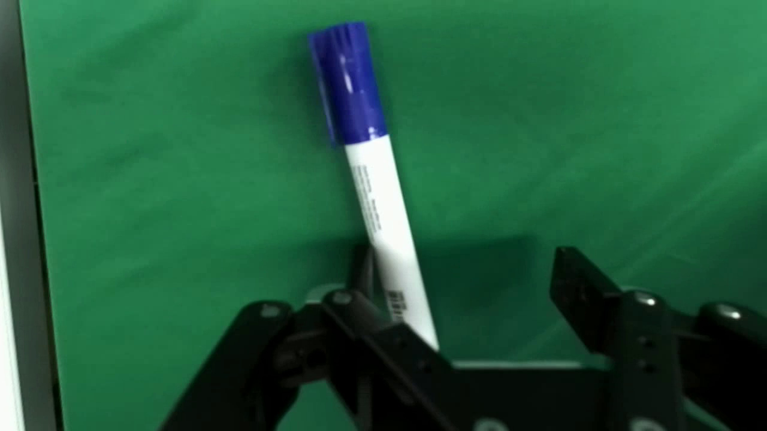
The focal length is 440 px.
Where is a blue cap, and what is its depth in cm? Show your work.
Position in the image: (339, 43)
Edges: (335, 26), (360, 142)
Apparent size = √((360 − 335)² + (142 − 26)²) = 119 px
True size ≈ 3.6 cm
Distance from the camera = focal length × true size ÷ apparent size = 440 × 3.6 ÷ 119 = 13.3 cm
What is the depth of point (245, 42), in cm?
14.8
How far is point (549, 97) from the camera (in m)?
0.16
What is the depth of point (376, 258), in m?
0.16
